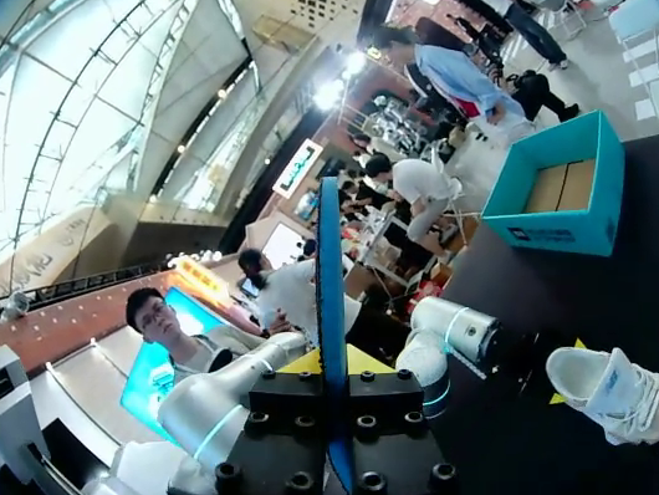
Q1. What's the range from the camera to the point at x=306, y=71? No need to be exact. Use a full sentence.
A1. The camera is separated from the point at x=306, y=71 by 226 in.

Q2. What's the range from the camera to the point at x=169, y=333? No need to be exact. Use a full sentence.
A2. The camera is separated from the point at x=169, y=333 by 31 in.

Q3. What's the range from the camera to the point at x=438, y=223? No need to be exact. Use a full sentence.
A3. The camera is separated from the point at x=438, y=223 by 108 in.

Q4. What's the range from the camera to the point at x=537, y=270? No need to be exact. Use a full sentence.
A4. The camera is separated from the point at x=537, y=270 by 19 in.

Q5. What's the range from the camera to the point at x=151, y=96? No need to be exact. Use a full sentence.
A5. The camera is separated from the point at x=151, y=96 by 133 in.

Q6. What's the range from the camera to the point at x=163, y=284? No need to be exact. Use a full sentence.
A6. The camera is separated from the point at x=163, y=284 by 163 in.

